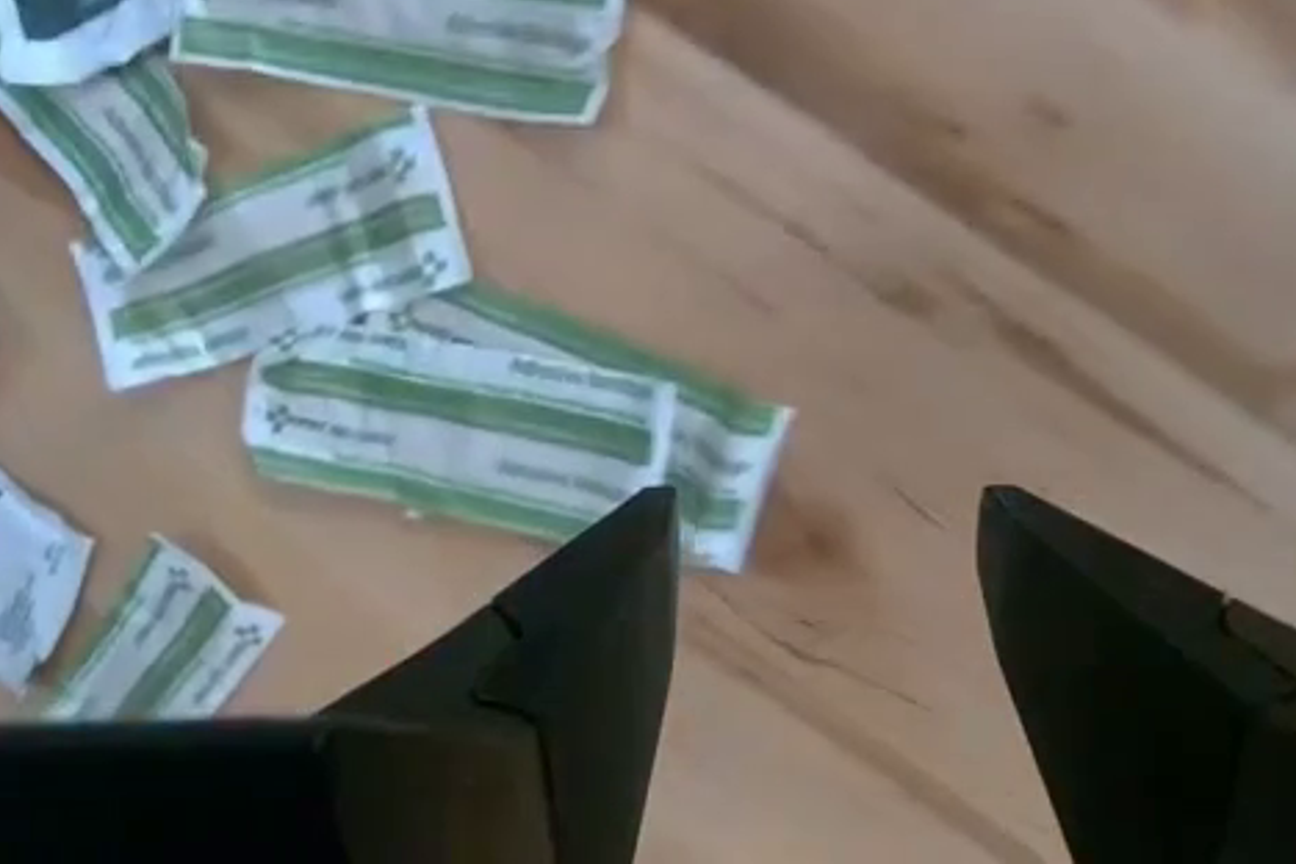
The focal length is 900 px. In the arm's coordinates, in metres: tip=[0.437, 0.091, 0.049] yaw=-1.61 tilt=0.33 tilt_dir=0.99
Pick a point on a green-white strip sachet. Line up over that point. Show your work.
Green-white strip sachet: at (502, 438)
Spot straight below the gripper: (902, 415)
Gap right in the image ≈ -0.076 m
Gap up in the image ≈ -0.009 m
Image right, in the arm's axes = (cos(yaw), sin(yaw)) = (cos(-1.61), sin(-1.61)) = (-0.039, -0.999)
Image up, in the arm's axes = (-sin(yaw), cos(yaw)) = (0.999, -0.039)
Move = gap right × image right + gap up × image up = -0.076 × (-0.039, -0.999) + (-0.009) × (0.999, -0.039) = (-0.006, 0.076) m
Target = tip + move = (0.437, 0.091) + (-0.006, 0.076) = (0.431, 0.167) m
Length of the move = √((-0.006)² + 0.076²) = 0.076 m
Lined up to begin with (within 0.02 m)? 0.076 ≥ 0.02, so no
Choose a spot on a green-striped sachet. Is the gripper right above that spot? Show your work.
Green-striped sachet: at (391, 1)
Spot straight below the gripper: (902, 415)
Gap right in the image ≈ -0.094 m
Gap up in the image ≈ 0.073 m
Image right, in the arm's axes = (cos(yaw), sin(yaw)) = (cos(-1.61), sin(-1.61)) = (-0.039, -0.999)
Image up, in the arm's axes = (-sin(yaw), cos(yaw)) = (0.999, -0.039)
Move = gap right × image right + gap up × image up = -0.094 × (-0.039, -0.999) + 0.073 × (0.999, -0.039) = (0.077, 0.091) m
Target = tip + move = (0.437, 0.091) + (0.077, 0.091) = (0.514, 0.182) m
Length of the move = √(0.077² + 0.091²) = 0.119 m
Lined up (within 0.02 m)? 0.119 ≥ 0.02, so no
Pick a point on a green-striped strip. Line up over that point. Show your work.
Green-striped strip: at (317, 256)
Spot straight below the gripper: (902, 415)
Gap right in the image ≈ -0.114 m
Gap up in the image ≈ 0.027 m
Image right, in the arm's axes = (cos(yaw), sin(yaw)) = (cos(-1.61), sin(-1.61)) = (-0.039, -0.999)
Image up, in the arm's axes = (-sin(yaw), cos(yaw)) = (0.999, -0.039)
Move = gap right × image right + gap up × image up = -0.114 × (-0.039, -0.999) + 0.027 × (0.999, -0.039) = (0.031, 0.113) m
Target = tip + move = (0.437, 0.091) + (0.031, 0.113) = (0.468, 0.204) m
Length of the move = √(0.031² + 0.113²) = 0.117 m
Lined up to begin with (within 0.02 m)? 0.117 ≥ 0.02, so no
